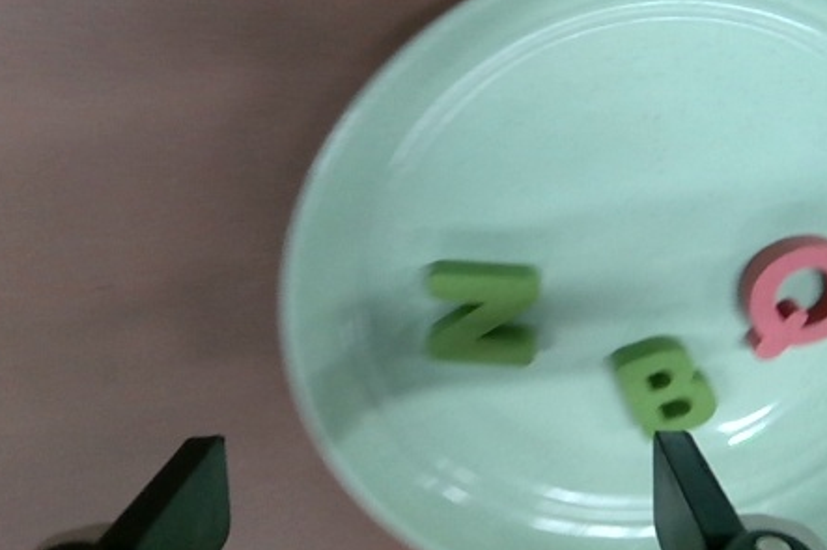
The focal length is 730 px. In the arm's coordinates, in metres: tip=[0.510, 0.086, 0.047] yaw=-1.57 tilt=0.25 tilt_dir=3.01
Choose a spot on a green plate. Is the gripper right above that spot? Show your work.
Green plate: pixel (671, 122)
Where the gripper would land: (452, 338)
Error right in the picture: about 0.058 m
Error up in the picture: about 0.061 m
Picture right, in the arm's axes = (cos(yaw), sin(yaw)) = (cos(-1.57), sin(-1.57)) = (0.001, -1.000)
Picture up, in the arm's axes = (-sin(yaw), cos(yaw)) = (1.000, 0.001)
Move = error right * picture right + error up * picture up = 0.058 * (0.001, -1.000) + 0.061 * (1.000, 0.001) = (0.061, -0.058) m
Target = tip + move = (0.510, 0.086) + (0.061, -0.058) = (0.571, 0.028) m
Distance to move = sqrt(0.061^2 + (-0.058)^2) = 0.084 m
Lined up (within 0.02 m)? 0.084 >= 0.02, so no
